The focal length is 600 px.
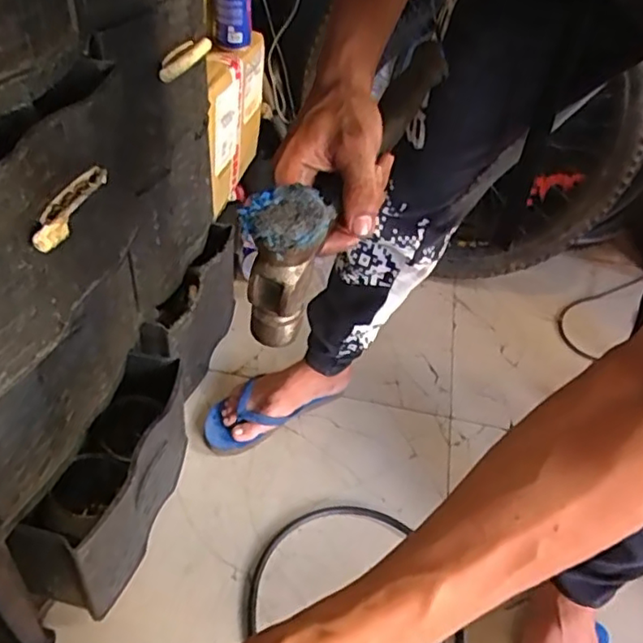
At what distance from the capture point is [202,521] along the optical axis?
0.882 meters

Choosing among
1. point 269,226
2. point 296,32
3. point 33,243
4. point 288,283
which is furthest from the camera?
point 296,32

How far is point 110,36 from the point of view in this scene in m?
0.638

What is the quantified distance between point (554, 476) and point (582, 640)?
1.826ft

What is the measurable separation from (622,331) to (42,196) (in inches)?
47.08

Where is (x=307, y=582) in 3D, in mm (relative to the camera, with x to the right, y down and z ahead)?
(-19, 356, 822)

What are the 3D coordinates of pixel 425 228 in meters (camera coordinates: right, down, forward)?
(0.131, -0.118, 0.764)

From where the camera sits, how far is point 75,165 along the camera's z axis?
53.1 cm

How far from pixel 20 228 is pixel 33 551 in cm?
40.6

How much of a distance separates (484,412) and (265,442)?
1.293 feet

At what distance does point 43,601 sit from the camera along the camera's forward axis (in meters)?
0.762

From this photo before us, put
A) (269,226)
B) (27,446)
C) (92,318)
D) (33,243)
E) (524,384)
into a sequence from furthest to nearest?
(524,384) → (92,318) → (27,446) → (33,243) → (269,226)

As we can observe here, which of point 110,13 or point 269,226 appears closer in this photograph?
point 269,226

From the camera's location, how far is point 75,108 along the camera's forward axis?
1.656 ft

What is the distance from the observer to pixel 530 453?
0.344 meters

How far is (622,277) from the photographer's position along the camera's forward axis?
1.399 meters

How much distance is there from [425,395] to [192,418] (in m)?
0.417

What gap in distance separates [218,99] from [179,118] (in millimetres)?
232

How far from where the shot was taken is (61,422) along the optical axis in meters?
0.686

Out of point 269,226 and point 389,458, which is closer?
point 269,226

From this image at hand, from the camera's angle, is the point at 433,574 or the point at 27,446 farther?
the point at 27,446

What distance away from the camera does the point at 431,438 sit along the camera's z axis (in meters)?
1.029

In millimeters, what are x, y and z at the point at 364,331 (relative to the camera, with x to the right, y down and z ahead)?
(67, 16, 944)
